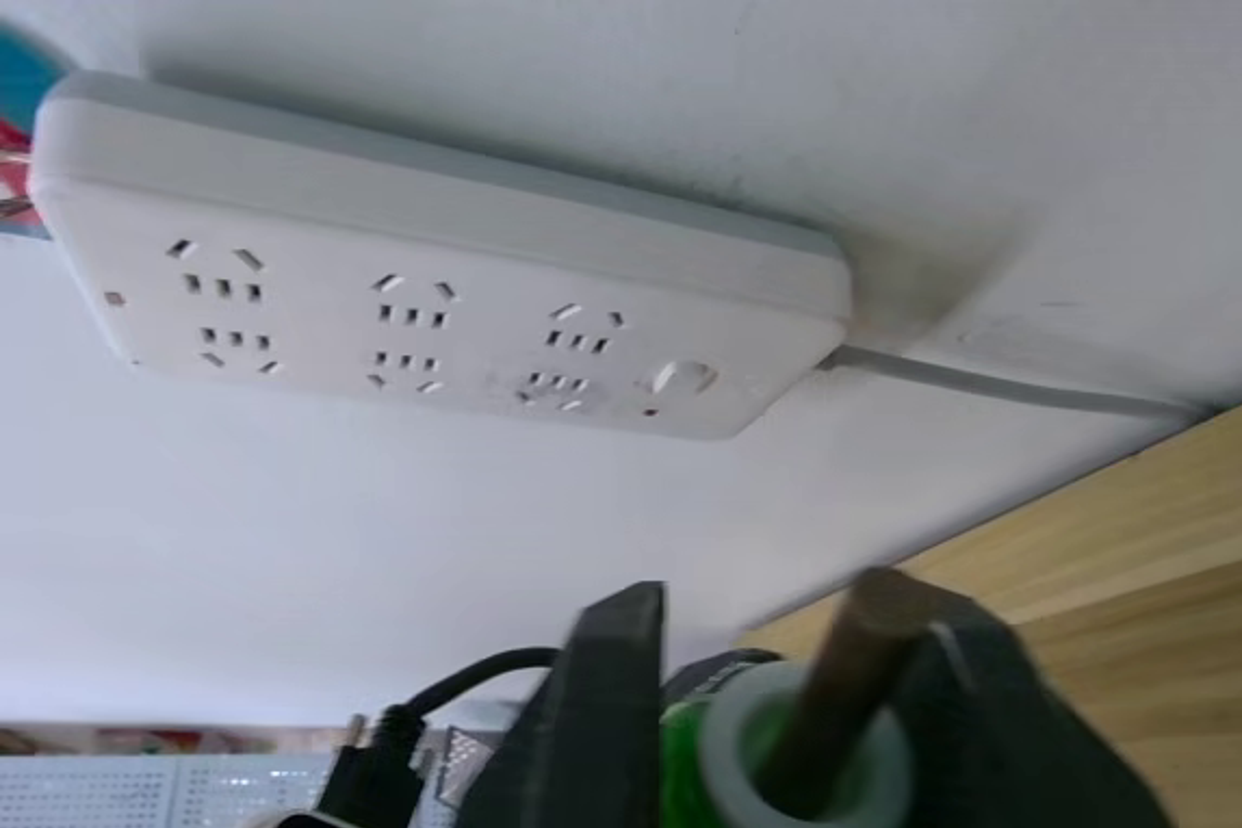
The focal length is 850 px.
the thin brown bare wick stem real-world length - 25 millimeters
